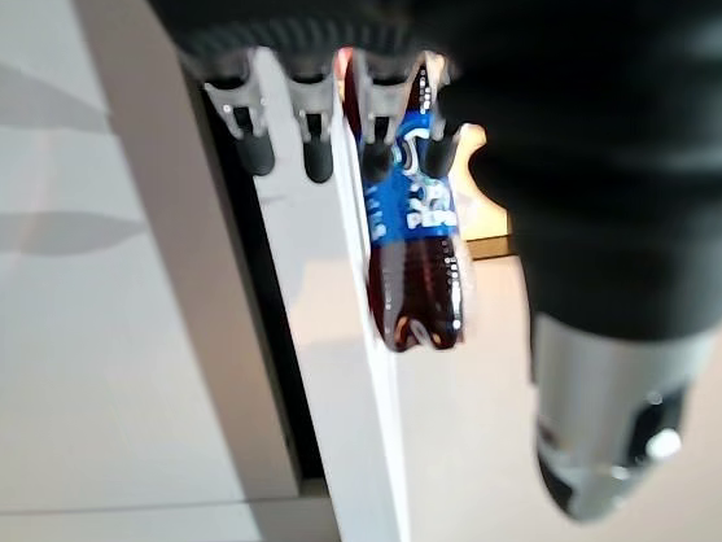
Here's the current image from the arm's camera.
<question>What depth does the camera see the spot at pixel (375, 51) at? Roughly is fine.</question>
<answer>7 centimeters</answer>
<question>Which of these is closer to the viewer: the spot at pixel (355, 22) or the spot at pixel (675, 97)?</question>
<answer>The spot at pixel (675, 97)</answer>
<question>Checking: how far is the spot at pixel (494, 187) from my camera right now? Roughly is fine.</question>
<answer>6 centimeters</answer>
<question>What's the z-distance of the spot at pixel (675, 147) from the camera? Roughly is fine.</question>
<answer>5 centimeters</answer>
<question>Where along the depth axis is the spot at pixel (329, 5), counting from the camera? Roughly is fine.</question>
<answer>6 centimeters</answer>
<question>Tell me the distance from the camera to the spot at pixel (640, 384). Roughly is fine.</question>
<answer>6 centimeters</answer>
